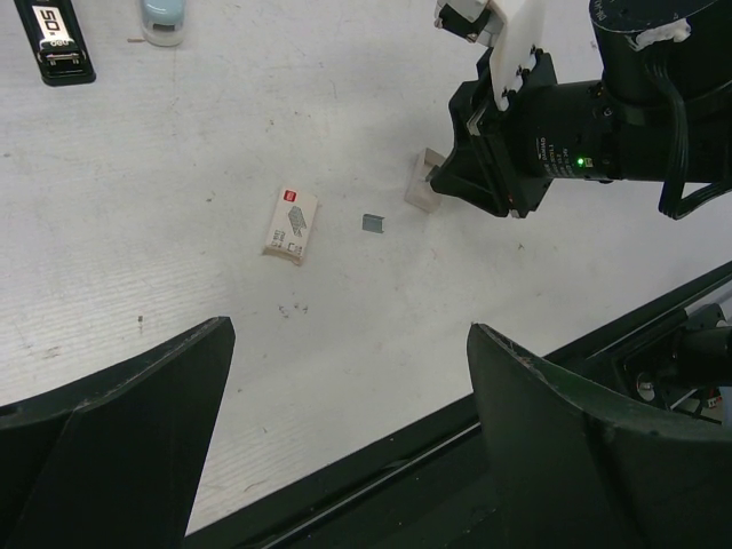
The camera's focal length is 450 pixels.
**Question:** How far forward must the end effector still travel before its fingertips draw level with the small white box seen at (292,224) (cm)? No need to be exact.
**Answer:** 16

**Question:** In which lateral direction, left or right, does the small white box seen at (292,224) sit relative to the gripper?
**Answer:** left

